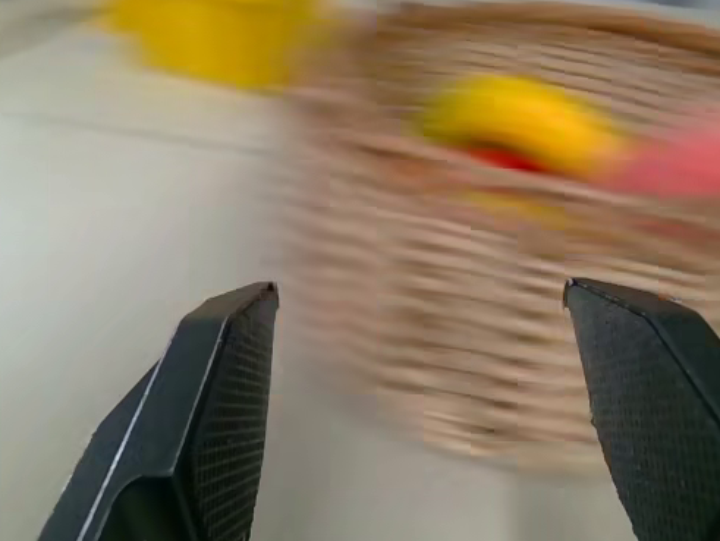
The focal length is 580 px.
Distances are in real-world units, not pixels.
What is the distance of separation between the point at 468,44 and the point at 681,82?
0.328ft

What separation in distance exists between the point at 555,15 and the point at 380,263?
0.632 ft

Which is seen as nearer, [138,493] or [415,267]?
[138,493]

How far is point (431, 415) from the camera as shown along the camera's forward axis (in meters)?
0.174

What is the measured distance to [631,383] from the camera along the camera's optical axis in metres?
0.077

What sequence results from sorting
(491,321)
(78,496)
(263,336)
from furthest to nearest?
1. (491,321)
2. (263,336)
3. (78,496)

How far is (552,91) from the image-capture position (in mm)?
258

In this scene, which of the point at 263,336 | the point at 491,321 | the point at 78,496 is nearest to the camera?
the point at 78,496

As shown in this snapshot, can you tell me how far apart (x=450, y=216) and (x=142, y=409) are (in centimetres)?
9.4

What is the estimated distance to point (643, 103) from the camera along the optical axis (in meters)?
0.269

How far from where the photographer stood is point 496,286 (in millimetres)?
146

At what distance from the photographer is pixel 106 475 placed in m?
0.058

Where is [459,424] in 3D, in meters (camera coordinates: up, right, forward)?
(-0.045, 0.029, 0.170)

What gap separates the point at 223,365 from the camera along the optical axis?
7.0cm

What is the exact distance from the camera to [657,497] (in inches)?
2.77

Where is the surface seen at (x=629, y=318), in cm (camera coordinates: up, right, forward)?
(-0.7, 3.7, 7.8)

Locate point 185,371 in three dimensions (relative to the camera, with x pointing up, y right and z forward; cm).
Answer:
(-1.2, -2.0, 6.8)

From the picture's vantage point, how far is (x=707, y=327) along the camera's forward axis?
7.2 cm

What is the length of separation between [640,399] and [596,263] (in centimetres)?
6.7

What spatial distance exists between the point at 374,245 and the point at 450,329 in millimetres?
31

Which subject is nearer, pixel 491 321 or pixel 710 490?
pixel 710 490

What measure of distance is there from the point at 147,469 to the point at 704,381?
60 millimetres

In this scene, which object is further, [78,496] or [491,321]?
[491,321]
